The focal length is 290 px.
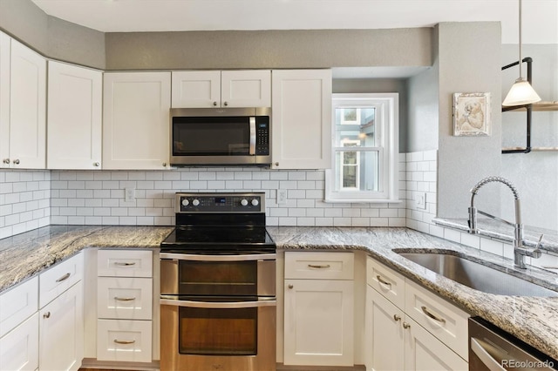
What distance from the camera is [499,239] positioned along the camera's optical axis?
1.56m

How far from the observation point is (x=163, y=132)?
6.98 ft

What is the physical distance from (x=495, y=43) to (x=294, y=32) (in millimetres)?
1406

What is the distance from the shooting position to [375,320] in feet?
5.55

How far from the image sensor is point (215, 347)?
1787 mm

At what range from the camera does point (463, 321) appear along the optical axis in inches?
41.6

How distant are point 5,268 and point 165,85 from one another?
144cm

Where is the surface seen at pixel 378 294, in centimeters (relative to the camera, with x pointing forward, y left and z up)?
(165, -57, -63)

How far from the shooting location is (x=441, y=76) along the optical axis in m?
2.02

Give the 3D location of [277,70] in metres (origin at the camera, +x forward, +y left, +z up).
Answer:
(2.12, 0.01, 0.84)

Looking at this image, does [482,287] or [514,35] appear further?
[514,35]

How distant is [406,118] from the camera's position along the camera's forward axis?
2.43 meters

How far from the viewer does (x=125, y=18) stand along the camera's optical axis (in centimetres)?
199

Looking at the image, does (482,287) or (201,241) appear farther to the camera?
(201,241)

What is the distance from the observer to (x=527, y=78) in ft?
6.98

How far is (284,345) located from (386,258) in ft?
2.92

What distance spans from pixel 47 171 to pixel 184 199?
3.86 feet

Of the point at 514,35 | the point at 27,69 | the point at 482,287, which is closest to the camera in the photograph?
the point at 482,287

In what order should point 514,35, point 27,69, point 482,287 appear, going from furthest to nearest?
point 514,35, point 27,69, point 482,287

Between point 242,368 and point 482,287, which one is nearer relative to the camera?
point 482,287

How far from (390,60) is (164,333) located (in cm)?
243

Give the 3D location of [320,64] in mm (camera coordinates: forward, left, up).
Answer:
(2137, -308, 904)

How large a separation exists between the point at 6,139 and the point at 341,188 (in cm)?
227
